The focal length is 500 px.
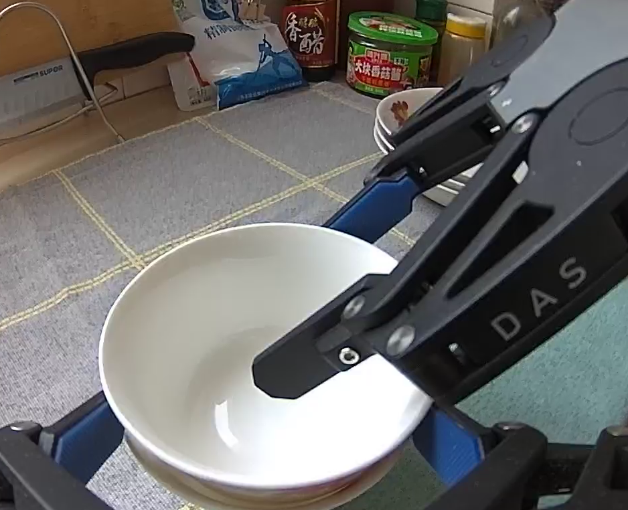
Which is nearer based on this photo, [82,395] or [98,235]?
[82,395]

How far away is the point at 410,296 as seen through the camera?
111 mm

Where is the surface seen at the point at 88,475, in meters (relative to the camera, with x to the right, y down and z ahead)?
(-0.056, 0.055, 0.106)

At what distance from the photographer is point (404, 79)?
523mm

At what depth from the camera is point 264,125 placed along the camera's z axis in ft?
1.523

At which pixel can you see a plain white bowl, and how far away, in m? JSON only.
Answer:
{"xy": [222, 324], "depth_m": 0.189}

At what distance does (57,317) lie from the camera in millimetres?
256

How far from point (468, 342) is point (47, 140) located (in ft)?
1.534

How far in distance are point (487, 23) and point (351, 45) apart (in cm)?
18.0

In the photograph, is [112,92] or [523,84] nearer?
[523,84]

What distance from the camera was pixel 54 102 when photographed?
0.384m

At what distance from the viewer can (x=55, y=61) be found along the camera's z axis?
369 mm

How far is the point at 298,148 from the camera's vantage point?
16.86 inches

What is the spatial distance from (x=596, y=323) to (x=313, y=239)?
20.7 centimetres

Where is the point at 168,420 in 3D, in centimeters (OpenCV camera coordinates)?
(-4.8, 5.5, 15.6)

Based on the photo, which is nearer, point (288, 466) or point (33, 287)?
point (288, 466)

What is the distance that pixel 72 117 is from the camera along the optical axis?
40.1 cm

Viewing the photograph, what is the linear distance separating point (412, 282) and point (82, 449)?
0.089m
